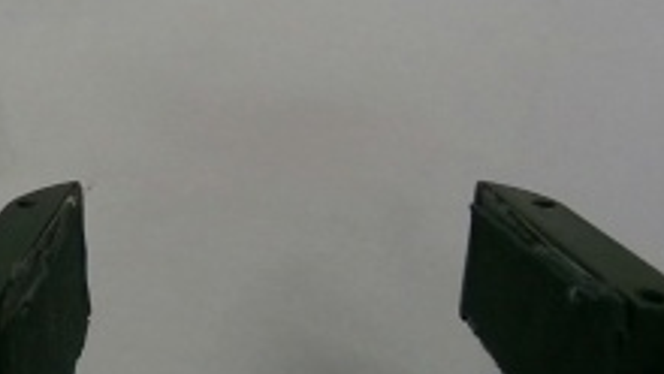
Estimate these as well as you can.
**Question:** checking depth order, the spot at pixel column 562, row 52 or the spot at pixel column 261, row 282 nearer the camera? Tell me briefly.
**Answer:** Going with the spot at pixel column 261, row 282.

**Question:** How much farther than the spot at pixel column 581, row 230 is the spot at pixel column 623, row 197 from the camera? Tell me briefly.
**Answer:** It's 8.2 cm deeper.

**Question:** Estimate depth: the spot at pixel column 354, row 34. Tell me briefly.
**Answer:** Close to 19.0 cm.

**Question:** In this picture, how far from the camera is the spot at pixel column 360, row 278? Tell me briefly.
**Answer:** Maybe 14.8 cm.

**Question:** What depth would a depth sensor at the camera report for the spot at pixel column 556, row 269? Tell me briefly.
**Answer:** I'd estimate 8.1 cm.

